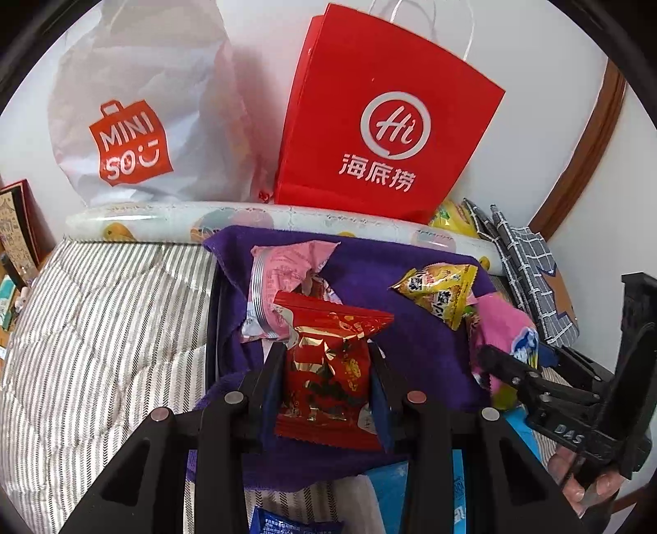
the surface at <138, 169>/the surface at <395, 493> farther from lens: the surface at <138, 169>
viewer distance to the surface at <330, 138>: 242 millimetres
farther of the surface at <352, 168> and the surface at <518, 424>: the surface at <352, 168>
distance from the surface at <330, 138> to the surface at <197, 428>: 276 millimetres
